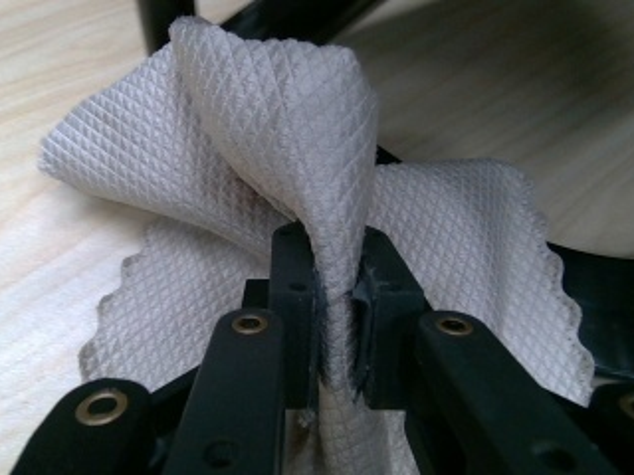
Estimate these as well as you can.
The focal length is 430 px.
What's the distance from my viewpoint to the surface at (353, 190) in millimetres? The depth is 87 mm.
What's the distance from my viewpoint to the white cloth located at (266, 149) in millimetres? The depth is 85 mm.
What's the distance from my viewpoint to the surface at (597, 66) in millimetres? The depth is 200 mm.
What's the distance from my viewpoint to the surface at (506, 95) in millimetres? The depth is 182 mm.
